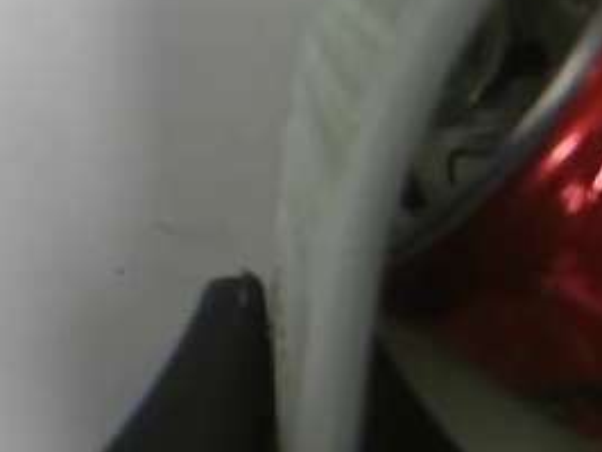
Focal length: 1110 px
The spot at pixel (x=320, y=378) appears at a camera distance of 9.8 centimetres.
Of the pair the spot at pixel (x=268, y=109) and the spot at pixel (x=340, y=389), the one farther out is the spot at pixel (x=268, y=109).
The straight-line distance between the spot at pixel (x=14, y=315) and the spot at pixel (x=320, y=378) is 16.9 centimetres.
